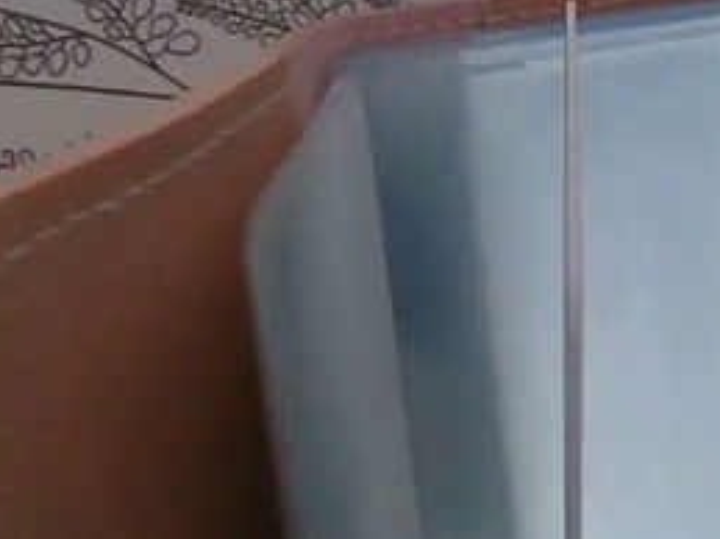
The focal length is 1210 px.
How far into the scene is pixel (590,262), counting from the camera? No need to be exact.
133 millimetres
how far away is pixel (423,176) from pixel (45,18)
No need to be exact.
40 millimetres
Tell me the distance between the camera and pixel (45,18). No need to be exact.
124 millimetres
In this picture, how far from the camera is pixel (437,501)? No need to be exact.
130 millimetres
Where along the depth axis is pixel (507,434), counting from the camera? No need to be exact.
131 millimetres
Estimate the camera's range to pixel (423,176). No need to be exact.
123 millimetres
